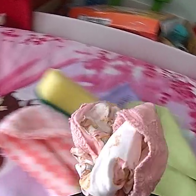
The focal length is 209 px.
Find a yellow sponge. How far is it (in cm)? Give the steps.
Location: (64, 91)
Opposite edges: (55, 109), (74, 82)
Apparent size = √((74 - 55)² + (109 - 82)²) = 33 px
Physical size ≈ 3.2 cm
Distance = focal length × physical size / apparent size = 209 × 3.2 / 33 = 20.3 cm
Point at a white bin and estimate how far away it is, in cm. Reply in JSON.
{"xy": [122, 43], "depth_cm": 42.4}
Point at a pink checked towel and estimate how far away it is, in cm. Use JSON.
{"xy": [41, 148], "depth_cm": 20.2}
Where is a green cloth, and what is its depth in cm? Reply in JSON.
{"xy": [183, 163], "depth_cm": 21.0}
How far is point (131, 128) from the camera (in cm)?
9.0
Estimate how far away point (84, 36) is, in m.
0.423
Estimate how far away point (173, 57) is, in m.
0.430
